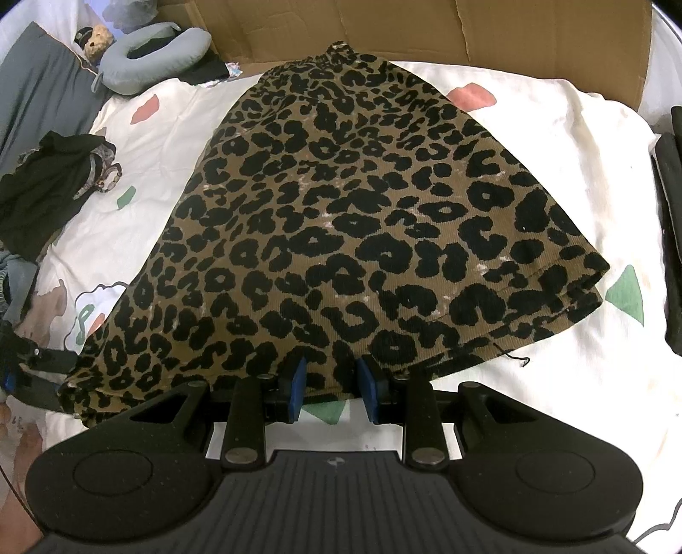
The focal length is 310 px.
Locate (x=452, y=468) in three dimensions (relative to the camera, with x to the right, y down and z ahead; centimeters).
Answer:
(2.3, 3.6, 5.3)

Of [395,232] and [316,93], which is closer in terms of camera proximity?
[395,232]

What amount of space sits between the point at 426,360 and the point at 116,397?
0.672 ft

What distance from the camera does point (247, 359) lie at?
172mm

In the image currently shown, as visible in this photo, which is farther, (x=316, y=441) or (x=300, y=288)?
(x=300, y=288)

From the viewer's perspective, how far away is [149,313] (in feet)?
0.67

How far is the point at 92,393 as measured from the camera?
0.18m

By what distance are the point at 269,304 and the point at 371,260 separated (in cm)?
6.3

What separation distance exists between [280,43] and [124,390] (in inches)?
25.61

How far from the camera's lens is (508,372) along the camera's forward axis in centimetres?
13.9

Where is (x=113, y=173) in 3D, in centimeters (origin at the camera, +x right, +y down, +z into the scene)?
(-39.8, -20.4, 43.5)

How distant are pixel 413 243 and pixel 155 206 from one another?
0.29 metres

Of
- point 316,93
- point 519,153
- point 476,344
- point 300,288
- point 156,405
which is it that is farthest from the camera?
point 316,93

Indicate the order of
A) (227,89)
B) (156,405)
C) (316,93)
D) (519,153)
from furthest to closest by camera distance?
(227,89) → (316,93) → (519,153) → (156,405)

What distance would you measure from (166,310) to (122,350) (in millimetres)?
52

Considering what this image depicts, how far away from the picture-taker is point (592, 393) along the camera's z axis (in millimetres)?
110

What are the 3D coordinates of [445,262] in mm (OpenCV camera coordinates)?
(56, -14, 160)

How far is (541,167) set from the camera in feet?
0.65

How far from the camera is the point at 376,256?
6.81 inches

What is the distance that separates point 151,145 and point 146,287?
14.39 inches

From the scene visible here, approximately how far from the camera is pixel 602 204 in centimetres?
16.3

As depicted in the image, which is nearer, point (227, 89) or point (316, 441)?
point (316, 441)

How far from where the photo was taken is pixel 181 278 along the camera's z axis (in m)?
0.21
